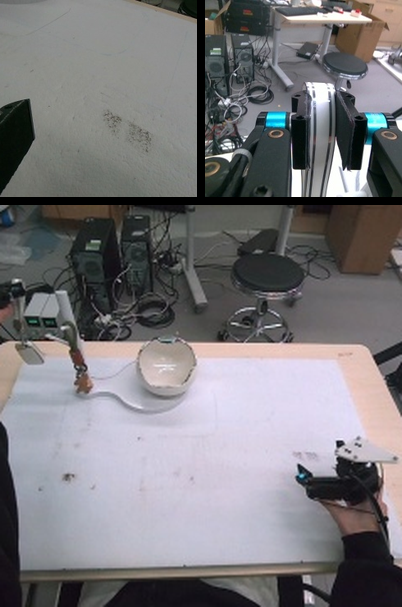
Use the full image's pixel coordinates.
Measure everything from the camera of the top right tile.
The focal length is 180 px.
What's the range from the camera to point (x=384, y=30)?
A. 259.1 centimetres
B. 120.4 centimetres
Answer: A. 259.1 centimetres
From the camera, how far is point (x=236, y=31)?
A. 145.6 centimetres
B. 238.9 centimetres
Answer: B. 238.9 centimetres
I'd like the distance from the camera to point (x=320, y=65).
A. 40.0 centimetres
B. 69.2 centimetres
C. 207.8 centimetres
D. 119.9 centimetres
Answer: C. 207.8 centimetres
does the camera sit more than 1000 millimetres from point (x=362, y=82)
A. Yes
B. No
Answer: A. Yes
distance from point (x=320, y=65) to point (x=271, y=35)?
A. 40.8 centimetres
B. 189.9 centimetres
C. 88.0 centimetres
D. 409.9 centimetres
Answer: C. 88.0 centimetres
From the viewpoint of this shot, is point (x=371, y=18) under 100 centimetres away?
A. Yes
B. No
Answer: B. No
